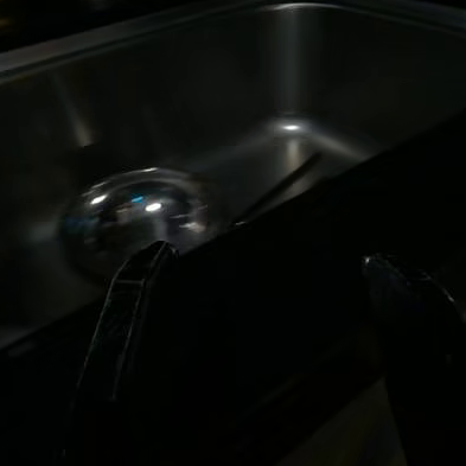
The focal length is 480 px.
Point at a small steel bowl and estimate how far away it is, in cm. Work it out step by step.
Pixel: (136, 210)
Edges: (63, 245), (204, 192)
Apparent span = √((204 - 63)² + (245 - 192)²) = 151 px
Actual span ≈ 15.7 cm
Depth = focal length · actual span / apparent span = 480 · 15.7 / 151 = 49.9 cm
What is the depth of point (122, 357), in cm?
6.9
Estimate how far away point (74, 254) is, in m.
0.46
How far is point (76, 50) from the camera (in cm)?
51.1
